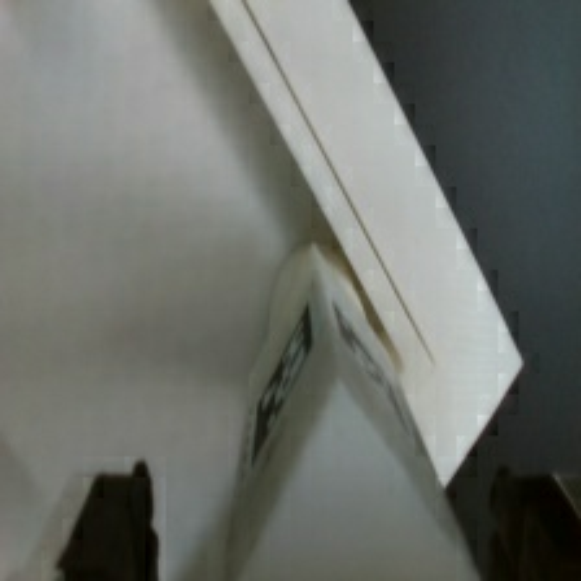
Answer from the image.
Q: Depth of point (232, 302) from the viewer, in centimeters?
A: 15.3 centimeters
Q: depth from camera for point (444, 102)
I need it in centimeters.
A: 14.6 centimeters
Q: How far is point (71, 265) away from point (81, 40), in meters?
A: 0.045 meters
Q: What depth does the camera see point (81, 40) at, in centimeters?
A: 14.0 centimeters
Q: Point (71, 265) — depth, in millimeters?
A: 150 millimeters
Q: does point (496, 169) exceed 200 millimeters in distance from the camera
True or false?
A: false
